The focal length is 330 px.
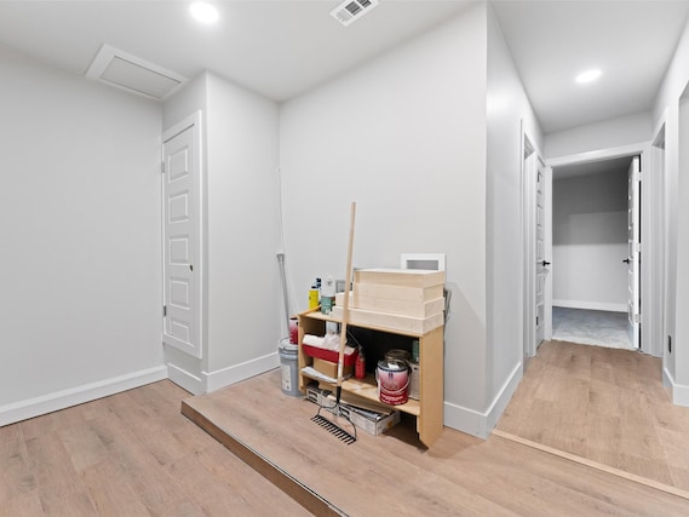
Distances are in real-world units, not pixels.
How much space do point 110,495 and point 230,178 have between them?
2.08 m

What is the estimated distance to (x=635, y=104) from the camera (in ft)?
10.7

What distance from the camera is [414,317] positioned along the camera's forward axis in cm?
176

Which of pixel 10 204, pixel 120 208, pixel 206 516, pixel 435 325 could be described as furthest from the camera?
pixel 120 208

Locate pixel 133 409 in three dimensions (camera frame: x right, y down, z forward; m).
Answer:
(-1.49, 1.07, 2.31)

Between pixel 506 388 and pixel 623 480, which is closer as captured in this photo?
pixel 623 480

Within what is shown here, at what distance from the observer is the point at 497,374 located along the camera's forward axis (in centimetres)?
211

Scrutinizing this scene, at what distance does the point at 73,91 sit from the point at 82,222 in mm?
981

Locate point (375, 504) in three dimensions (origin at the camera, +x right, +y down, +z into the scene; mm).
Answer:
(129, 1024, 1385)

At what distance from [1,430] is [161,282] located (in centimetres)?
134

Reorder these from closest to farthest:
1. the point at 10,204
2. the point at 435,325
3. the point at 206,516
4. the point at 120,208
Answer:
the point at 206,516 → the point at 435,325 → the point at 10,204 → the point at 120,208

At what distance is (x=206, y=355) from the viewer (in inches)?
97.7

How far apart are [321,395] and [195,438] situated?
793mm

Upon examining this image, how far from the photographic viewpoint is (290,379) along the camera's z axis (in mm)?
2389

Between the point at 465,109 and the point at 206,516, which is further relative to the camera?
the point at 465,109

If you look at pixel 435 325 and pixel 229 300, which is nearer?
pixel 435 325

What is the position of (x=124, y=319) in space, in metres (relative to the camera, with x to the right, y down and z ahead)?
(-1.82, 0.50, 2.69)

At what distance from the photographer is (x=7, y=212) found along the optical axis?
2165 mm

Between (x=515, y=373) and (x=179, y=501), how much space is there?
2.30m

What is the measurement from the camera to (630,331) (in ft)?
13.2

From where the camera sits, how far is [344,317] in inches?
78.3

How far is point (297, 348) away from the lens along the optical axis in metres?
2.38

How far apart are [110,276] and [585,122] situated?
16.1ft
